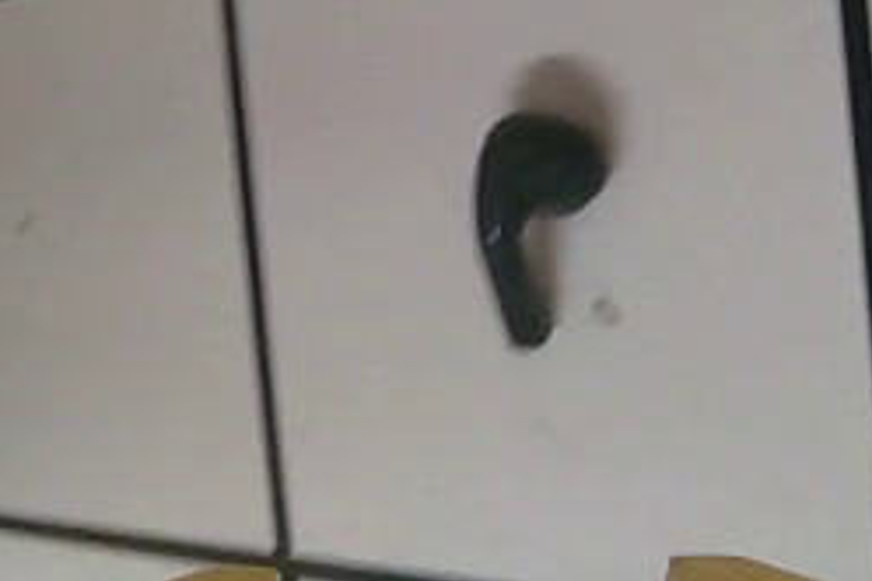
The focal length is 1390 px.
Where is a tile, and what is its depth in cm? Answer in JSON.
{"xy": [691, 407], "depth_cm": 17.9}
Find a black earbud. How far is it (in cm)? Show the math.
Location: (541, 162)
Edge pixels: (497, 295), (559, 120)
Span in the image = sqrt((559 - 497)^2 + (295 - 120)^2) = 186 px
Real span ≈ 2.5 cm
Depth = focal length * real span / span in the image = 1390 * 2.5 / 186 = 18.7 cm
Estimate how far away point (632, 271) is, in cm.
18.2
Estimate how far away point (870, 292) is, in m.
0.164
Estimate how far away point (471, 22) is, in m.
0.194
